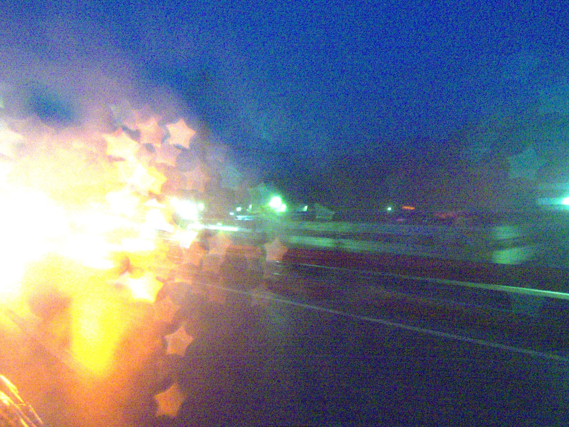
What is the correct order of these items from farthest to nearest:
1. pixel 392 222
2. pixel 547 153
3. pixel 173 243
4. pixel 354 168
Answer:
pixel 392 222, pixel 354 168, pixel 547 153, pixel 173 243

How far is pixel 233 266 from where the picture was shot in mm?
26022

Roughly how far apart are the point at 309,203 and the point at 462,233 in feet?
53.6

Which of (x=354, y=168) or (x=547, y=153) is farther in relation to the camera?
(x=354, y=168)

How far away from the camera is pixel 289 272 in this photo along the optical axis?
22786mm

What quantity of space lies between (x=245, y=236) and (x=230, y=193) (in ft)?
93.3

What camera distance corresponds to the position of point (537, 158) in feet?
62.2

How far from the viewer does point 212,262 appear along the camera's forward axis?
10733 mm

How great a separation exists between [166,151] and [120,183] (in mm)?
64626

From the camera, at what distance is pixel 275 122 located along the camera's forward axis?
81.8 inches

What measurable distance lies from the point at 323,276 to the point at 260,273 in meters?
4.05

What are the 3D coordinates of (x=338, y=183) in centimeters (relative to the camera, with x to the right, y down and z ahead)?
(423, -226, 2781)

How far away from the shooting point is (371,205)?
2890cm

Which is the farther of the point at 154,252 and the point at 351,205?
the point at 351,205

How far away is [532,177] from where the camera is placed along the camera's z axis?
64.5ft

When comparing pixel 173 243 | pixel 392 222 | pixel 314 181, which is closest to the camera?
pixel 173 243

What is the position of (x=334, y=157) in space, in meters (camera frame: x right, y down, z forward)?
(3.99, -4.39, 28.35)

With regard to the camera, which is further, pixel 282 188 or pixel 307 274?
pixel 282 188

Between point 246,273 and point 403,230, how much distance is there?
2328 cm

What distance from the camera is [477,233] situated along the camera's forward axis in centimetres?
3253

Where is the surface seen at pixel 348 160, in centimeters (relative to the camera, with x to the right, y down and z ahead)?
(497, -397, 2738)

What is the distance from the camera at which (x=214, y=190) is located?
4078 cm

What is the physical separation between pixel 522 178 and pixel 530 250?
21571 millimetres
